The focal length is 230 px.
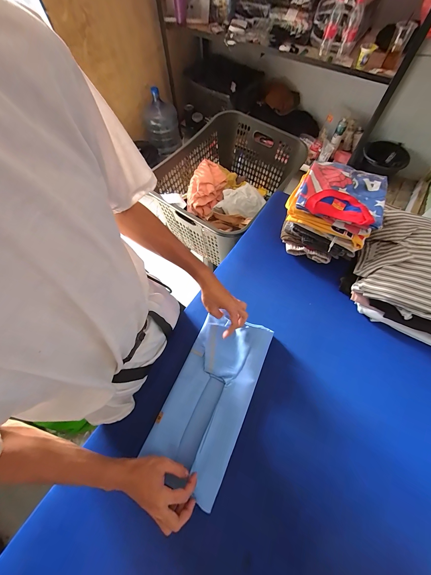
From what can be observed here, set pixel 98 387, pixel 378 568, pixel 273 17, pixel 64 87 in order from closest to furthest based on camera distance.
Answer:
pixel 64 87
pixel 98 387
pixel 378 568
pixel 273 17

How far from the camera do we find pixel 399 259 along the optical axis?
1.720 ft

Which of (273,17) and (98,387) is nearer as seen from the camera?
(98,387)

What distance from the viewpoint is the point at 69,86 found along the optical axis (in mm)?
190

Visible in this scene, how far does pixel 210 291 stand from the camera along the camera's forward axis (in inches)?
19.10

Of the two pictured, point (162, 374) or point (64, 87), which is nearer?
point (64, 87)

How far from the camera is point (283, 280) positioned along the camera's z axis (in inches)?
26.93

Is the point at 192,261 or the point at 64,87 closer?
the point at 64,87

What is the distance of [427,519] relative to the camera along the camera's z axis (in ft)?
1.534

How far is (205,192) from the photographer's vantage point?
914mm

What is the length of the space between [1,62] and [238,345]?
1.719ft

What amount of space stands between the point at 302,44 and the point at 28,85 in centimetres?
181.3

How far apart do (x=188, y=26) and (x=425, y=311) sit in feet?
6.814

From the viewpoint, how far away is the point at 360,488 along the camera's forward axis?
19.88 inches

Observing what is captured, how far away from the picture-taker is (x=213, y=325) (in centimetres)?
55.4

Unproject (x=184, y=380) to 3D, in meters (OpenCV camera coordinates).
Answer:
(-0.070, 0.211, 0.518)

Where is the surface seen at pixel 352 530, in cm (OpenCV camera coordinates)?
(27.9, 49.3, 46.4)

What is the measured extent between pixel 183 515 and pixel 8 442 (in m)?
0.305

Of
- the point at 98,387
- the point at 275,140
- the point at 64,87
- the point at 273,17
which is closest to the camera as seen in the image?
the point at 64,87

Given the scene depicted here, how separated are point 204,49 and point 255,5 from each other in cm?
61.3

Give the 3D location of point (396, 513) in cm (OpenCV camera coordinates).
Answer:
(37.8, 47.2, 47.7)

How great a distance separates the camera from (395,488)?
498mm

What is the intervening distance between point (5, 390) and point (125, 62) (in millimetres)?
2082
